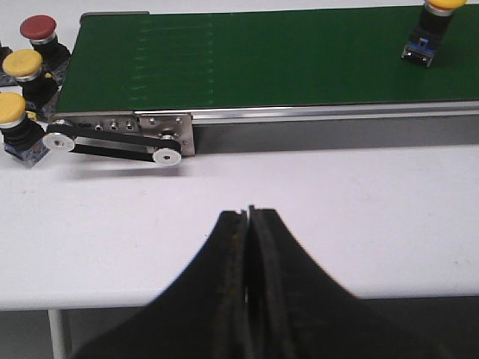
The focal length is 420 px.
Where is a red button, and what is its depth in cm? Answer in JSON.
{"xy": [36, 28], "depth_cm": 46.6}
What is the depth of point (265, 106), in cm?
40.2
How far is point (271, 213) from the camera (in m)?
0.116
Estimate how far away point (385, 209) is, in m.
0.414
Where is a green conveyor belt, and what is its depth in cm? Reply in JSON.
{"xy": [136, 62], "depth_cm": 44.0}
